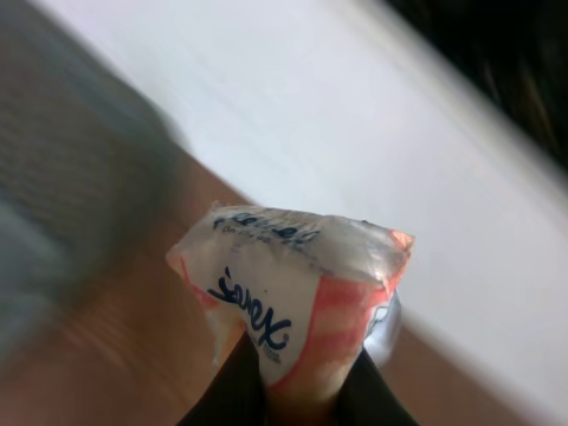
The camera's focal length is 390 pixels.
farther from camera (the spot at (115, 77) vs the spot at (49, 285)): the spot at (115, 77)
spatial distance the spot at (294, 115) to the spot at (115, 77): 30 centimetres
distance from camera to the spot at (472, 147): 53 centimetres
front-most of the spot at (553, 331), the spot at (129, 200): the spot at (129, 200)
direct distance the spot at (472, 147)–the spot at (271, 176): 32 centimetres
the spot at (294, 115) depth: 58 centimetres
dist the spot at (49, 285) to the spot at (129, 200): 17 centimetres
